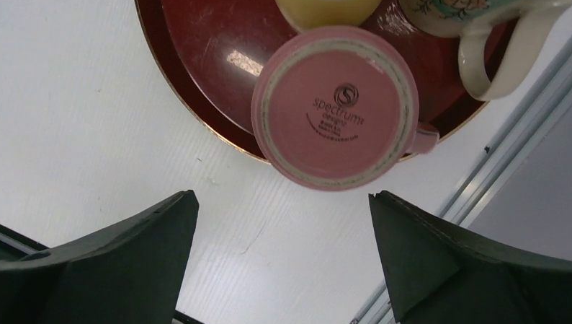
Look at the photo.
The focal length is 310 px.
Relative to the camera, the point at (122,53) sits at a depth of 0.275 meters.
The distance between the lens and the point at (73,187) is 0.320 meters.
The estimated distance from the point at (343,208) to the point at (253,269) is 0.118 meters.
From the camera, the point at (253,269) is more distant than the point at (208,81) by 0.058 meters.
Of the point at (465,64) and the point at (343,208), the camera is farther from the point at (343,208).
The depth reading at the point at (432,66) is 0.255 meters.
